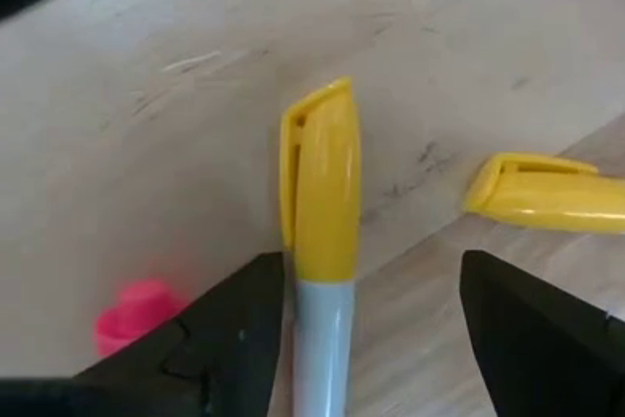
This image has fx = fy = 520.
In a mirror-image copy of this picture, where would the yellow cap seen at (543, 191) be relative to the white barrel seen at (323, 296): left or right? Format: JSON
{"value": "left"}

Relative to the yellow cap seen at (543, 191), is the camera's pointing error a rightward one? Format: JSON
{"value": "no"}

